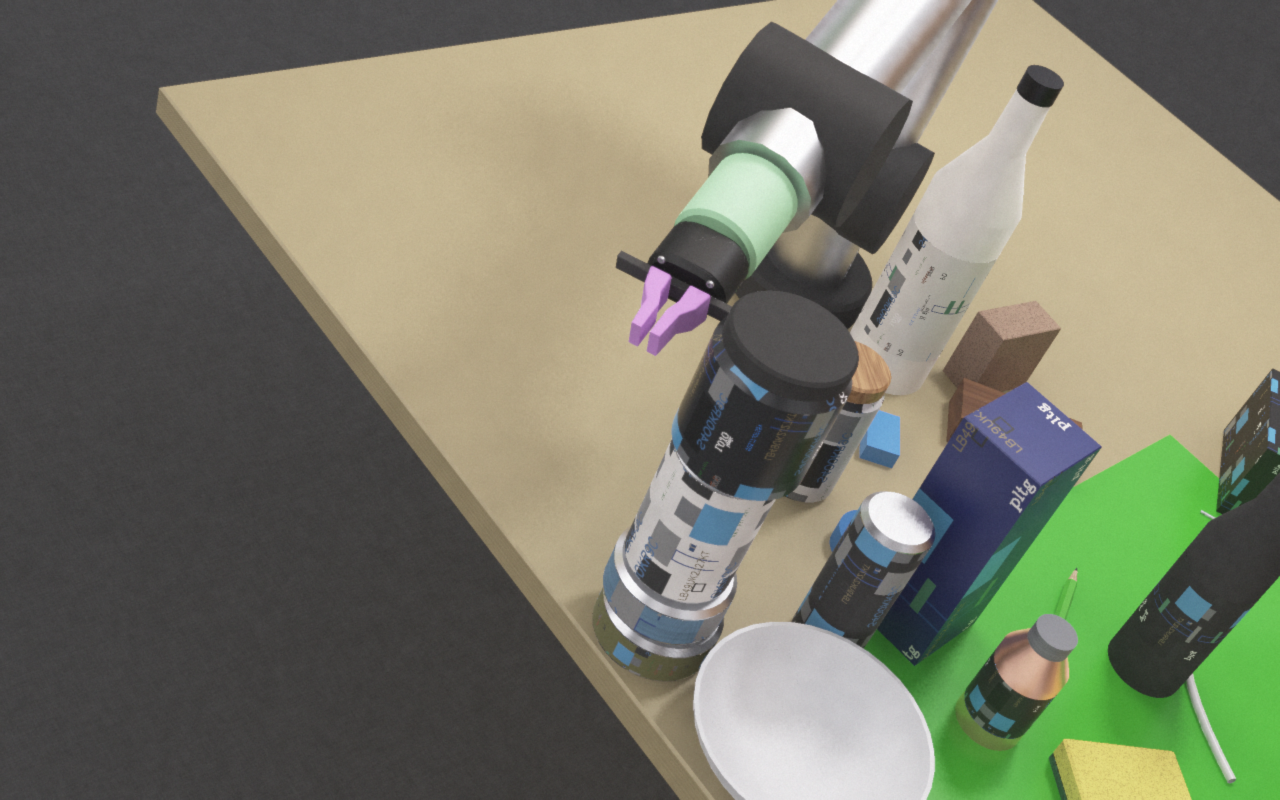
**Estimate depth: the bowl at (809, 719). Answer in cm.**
108.9 cm

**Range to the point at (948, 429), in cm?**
135.9 cm

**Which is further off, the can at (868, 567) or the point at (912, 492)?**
the point at (912, 492)

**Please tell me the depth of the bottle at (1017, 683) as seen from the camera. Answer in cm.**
108.1 cm

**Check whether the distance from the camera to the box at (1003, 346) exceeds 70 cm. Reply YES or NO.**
YES

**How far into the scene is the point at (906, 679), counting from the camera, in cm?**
114.7 cm

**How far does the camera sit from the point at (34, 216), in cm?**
210.3 cm

